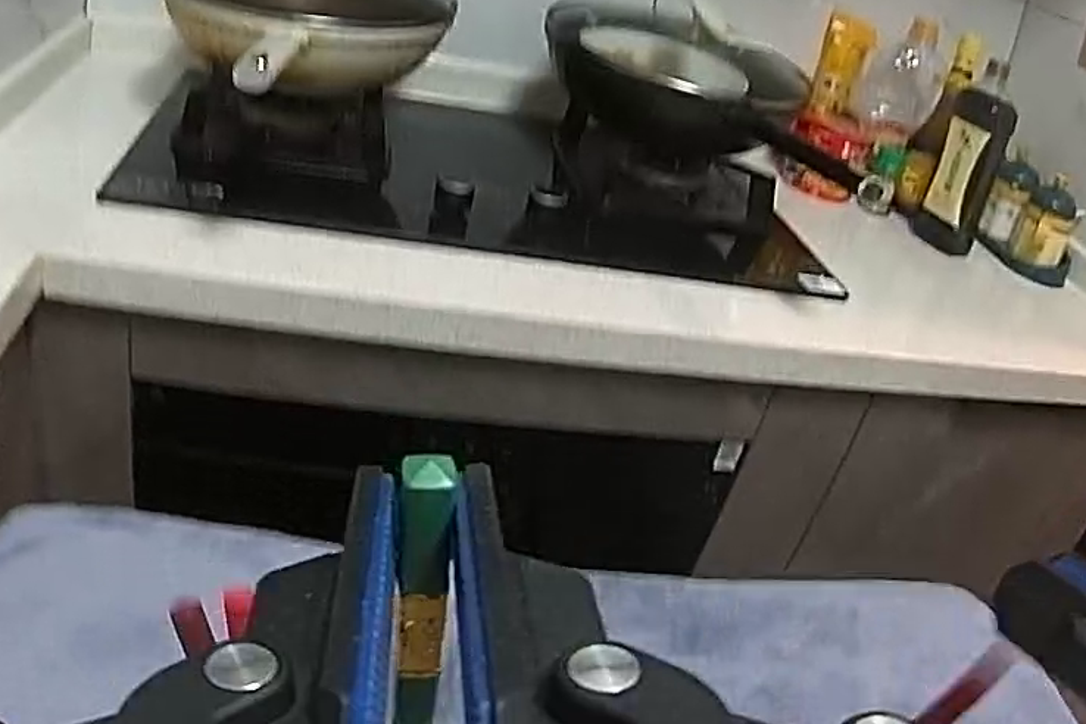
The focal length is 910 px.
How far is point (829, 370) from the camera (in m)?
0.797
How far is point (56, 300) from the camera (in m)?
0.730
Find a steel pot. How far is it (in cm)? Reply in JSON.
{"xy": [286, 19], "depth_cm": 83.8}
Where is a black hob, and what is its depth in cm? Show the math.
Position in the image: (384, 167)
Opposite edges: (141, 131), (780, 218)
Size in pixels = sqrt((780 - 141)^2 + (218 - 131)^2) = 645 px
Actual size: about 72.5 cm
Depth = focal length * actual size / size in pixels = 910 * 72.5 / 645 = 102.3 cm
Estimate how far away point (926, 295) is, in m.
0.951
